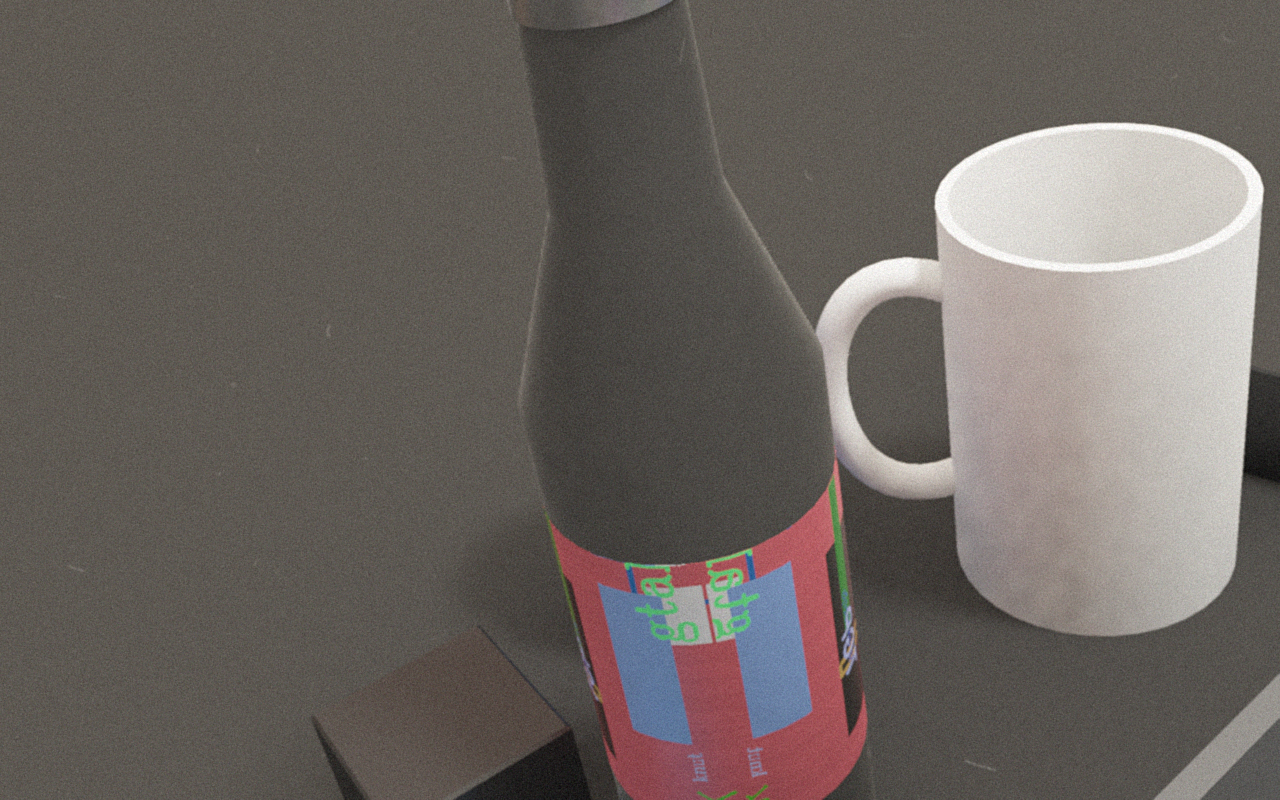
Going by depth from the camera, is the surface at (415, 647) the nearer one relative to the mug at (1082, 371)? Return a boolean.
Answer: false
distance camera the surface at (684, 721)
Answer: 301 mm
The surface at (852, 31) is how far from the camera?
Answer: 785 mm
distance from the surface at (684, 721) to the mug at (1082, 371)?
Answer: 132 mm
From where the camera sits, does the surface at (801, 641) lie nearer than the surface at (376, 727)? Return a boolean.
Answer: true
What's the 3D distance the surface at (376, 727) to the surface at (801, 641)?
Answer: 114 mm
